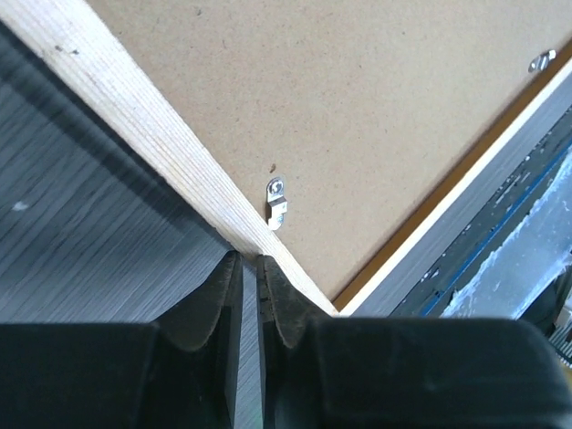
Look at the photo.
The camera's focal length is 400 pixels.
Moving straight along its axis, the tool tip reaches the level of the metal clip at (275, 192) after 0.03 m.
Laterally, the metal clip at (275, 192) lies away from the gripper tips by 0.01 m right.
